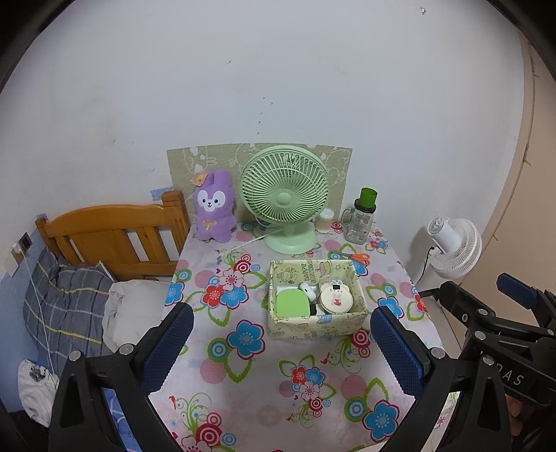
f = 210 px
- Is the green desk fan too wide for a 28 cm grip?
- no
- Ignoring left and right, is the green desk fan up or down from the pale yellow patterned box near (311, 272) in the picture?
- up
